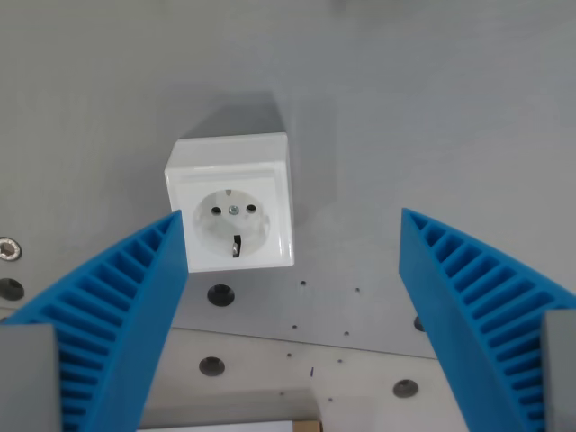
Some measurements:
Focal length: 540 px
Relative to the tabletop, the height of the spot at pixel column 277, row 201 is 4.8cm.
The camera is 29.9cm above the tabletop.
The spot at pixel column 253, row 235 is 3.7cm above the tabletop.
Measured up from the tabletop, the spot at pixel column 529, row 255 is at 0.0cm.
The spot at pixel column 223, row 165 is 4.4cm above the tabletop.
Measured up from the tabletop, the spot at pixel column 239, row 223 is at 3.2cm.
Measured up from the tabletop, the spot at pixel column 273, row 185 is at 4.8cm.
